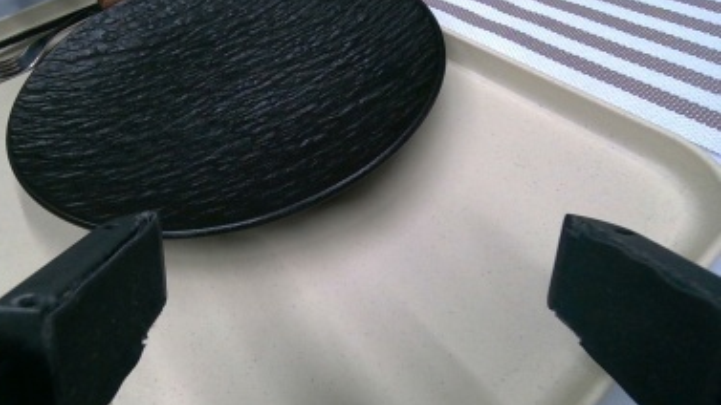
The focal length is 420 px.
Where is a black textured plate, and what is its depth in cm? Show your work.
Location: (232, 94)
Endpoints: (12, 167), (438, 30)
Size in the image = √((438 − 12)² + (167 − 30)²) = 447 px
Actual size ≈ 20.2 cm
Distance from the camera = focal length × actual size ÷ size in the image = 420 × 20.2 ÷ 447 = 19.0 cm
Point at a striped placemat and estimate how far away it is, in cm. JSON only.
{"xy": [612, 27], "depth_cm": 22.2}
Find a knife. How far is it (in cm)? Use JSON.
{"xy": [60, 20], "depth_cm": 28.5}
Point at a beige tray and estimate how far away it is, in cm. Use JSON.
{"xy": [356, 314], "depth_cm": 14.1}
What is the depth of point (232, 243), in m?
0.17
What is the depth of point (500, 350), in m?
0.13
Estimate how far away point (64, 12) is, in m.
0.30
